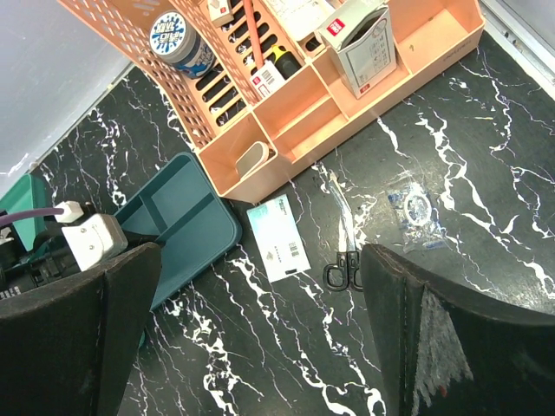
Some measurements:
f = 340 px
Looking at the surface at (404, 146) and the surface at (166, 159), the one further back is the surface at (166, 159).
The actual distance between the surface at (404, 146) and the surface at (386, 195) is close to 6.0 centimeters.
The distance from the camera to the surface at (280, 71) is 44.5 centimeters.
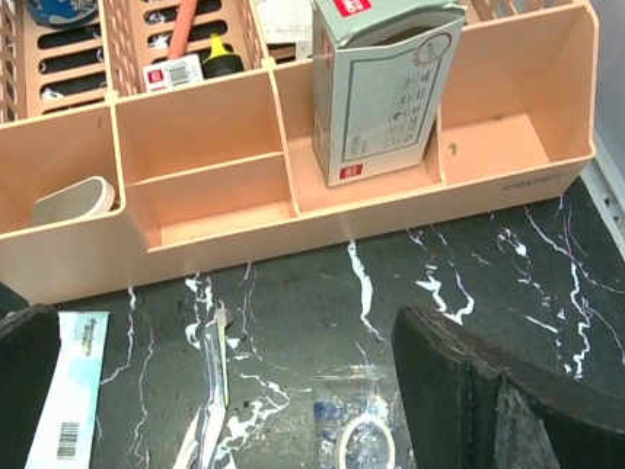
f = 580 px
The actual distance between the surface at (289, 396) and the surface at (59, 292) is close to 14.1 centimeters.
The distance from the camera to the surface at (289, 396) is 30.4 centimeters.
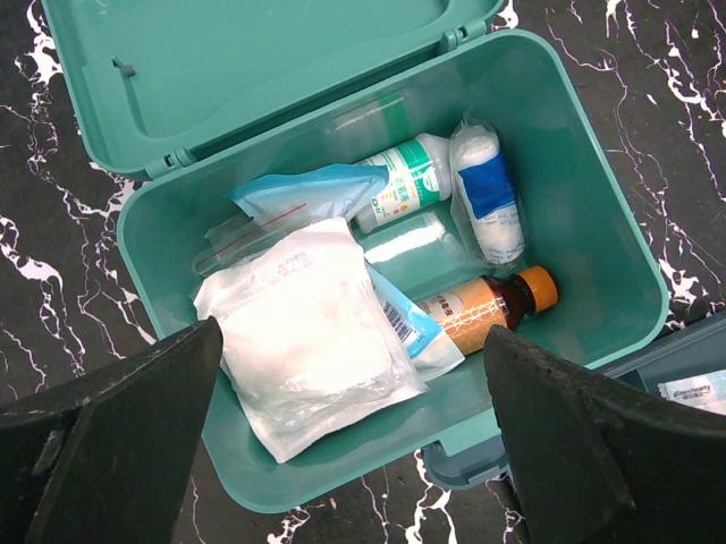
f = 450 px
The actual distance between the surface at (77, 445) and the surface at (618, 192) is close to 21.7 centimeters.
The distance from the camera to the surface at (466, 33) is 19.8 centimeters.
